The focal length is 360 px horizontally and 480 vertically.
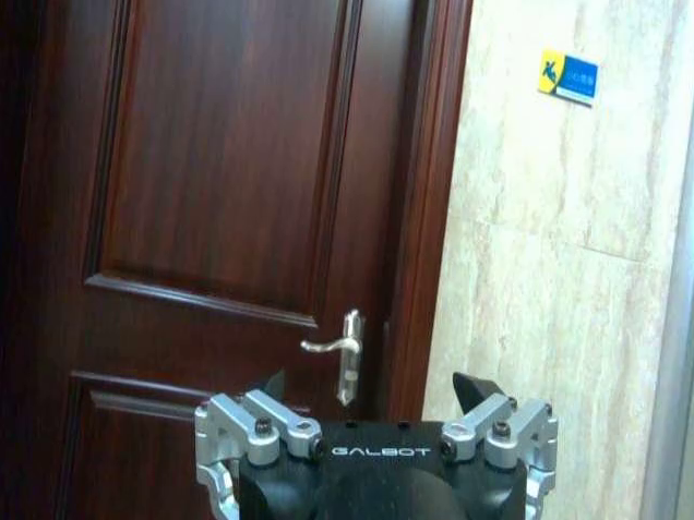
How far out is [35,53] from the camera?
625mm

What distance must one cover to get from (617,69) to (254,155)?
2.377ft

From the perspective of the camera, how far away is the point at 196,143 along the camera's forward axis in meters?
0.68

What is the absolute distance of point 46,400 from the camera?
25.37 inches

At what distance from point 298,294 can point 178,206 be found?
26.0cm

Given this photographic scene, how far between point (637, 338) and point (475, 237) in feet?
1.25

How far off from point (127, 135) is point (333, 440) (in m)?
0.70

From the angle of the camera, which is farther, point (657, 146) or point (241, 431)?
point (657, 146)

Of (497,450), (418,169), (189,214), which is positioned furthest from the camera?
(189,214)

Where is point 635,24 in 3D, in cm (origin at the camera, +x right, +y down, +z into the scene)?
(57.3, -35.0, 69.1)

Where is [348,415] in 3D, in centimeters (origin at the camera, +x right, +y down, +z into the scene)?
(0.4, 23.5, 70.7)

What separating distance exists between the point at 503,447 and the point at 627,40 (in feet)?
2.76

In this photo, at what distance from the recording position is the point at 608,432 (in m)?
0.69

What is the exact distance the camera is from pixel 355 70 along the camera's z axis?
716mm

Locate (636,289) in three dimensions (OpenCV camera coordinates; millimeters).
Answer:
(581, 44, 693)

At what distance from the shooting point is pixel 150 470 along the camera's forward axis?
67.3cm

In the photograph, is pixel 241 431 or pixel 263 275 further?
pixel 263 275

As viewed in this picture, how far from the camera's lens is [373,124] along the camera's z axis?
72.1 centimetres

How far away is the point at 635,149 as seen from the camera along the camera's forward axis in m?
0.69

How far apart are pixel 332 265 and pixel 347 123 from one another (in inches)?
8.54

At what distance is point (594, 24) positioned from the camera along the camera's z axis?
679mm

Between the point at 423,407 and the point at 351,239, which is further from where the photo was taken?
the point at 351,239

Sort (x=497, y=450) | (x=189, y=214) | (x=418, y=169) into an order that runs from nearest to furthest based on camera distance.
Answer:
1. (x=497, y=450)
2. (x=418, y=169)
3. (x=189, y=214)
